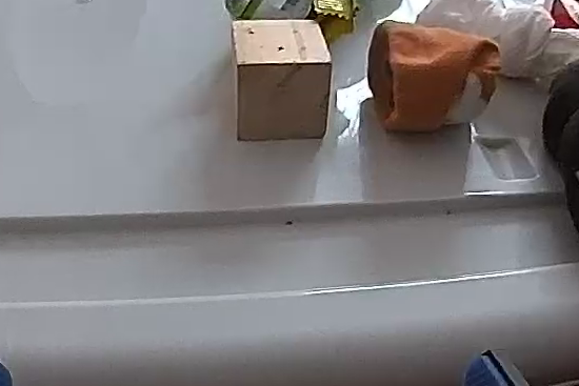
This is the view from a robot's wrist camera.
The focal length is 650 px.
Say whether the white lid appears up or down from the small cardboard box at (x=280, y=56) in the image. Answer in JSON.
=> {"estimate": "down"}
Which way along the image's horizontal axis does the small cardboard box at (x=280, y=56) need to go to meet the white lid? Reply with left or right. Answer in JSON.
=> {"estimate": "left"}
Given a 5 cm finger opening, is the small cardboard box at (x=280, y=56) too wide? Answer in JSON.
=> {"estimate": false}
